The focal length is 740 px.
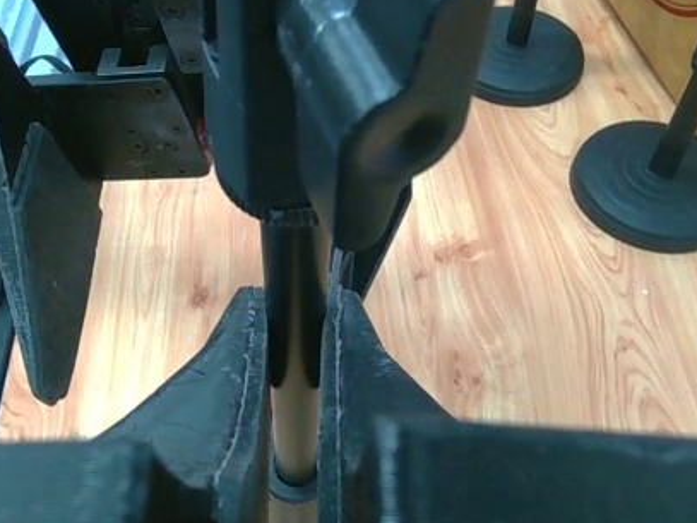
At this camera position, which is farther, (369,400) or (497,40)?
(497,40)

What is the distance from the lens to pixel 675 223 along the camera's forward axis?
0.487 metres

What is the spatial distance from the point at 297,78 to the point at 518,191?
462 mm

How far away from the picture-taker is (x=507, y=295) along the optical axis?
0.471m

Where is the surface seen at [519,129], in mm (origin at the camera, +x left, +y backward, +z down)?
(-127, -556, -99)

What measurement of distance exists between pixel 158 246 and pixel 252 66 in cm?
42.7

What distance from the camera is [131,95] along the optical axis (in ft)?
0.674

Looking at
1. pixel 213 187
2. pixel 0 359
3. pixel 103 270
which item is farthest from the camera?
pixel 213 187

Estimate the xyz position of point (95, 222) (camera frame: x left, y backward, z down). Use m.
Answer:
(0.083, -0.234, -0.013)

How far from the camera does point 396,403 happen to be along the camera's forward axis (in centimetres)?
9.0

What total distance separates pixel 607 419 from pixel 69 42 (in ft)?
1.145

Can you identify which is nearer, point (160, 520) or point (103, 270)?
point (160, 520)

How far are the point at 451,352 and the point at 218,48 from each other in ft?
1.245

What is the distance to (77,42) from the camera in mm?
205

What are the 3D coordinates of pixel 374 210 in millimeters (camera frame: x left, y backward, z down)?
(-3, -82, -6)

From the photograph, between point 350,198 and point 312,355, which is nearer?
point 350,198

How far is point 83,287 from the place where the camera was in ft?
0.728

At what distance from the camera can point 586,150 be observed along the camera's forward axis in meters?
0.526

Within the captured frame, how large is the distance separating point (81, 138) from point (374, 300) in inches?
10.70

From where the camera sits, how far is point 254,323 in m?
0.119

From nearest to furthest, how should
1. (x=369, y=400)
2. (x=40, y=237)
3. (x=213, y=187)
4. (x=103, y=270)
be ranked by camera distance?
(x=369, y=400) → (x=40, y=237) → (x=103, y=270) → (x=213, y=187)

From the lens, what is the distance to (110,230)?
0.496 meters
